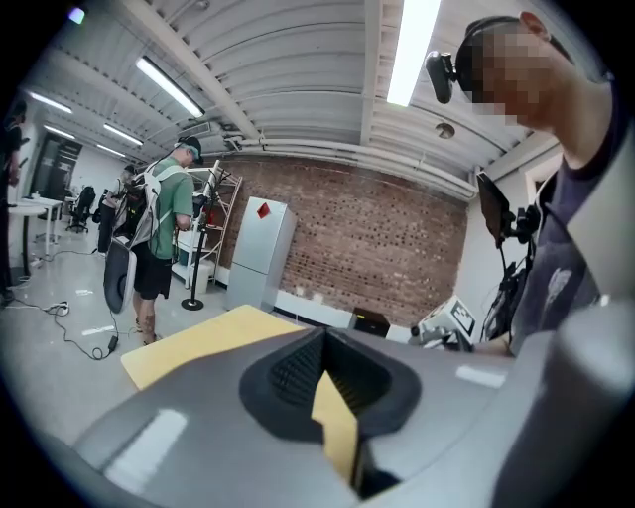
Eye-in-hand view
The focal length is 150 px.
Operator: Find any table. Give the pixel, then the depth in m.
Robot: column 193, row 343, 0.33 m
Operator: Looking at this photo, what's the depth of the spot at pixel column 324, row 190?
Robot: 2.17 m
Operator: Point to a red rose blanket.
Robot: red rose blanket not visible
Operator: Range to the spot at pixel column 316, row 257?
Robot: 2.17 m
